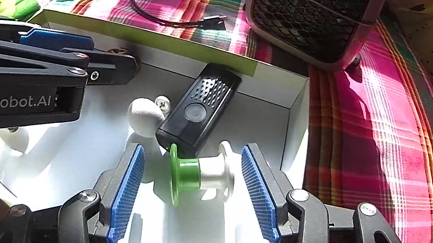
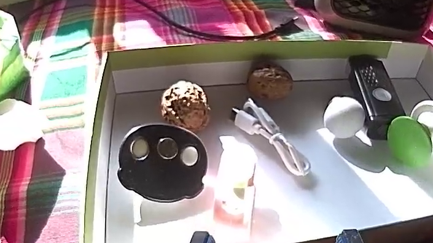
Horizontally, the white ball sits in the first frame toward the left.
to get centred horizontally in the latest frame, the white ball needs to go left.
